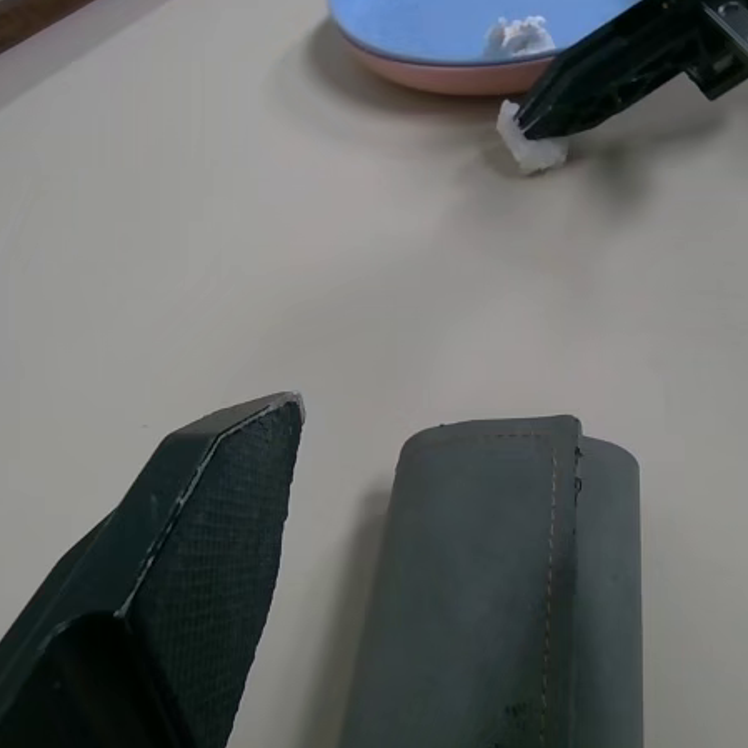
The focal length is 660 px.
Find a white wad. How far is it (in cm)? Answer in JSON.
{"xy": [533, 145], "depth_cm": 27.4}
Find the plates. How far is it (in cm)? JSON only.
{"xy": [440, 24], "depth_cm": 36.6}
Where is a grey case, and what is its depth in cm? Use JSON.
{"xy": [505, 588], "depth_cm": 13.6}
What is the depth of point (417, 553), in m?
0.147
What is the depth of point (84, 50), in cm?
43.5
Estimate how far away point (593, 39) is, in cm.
25.3
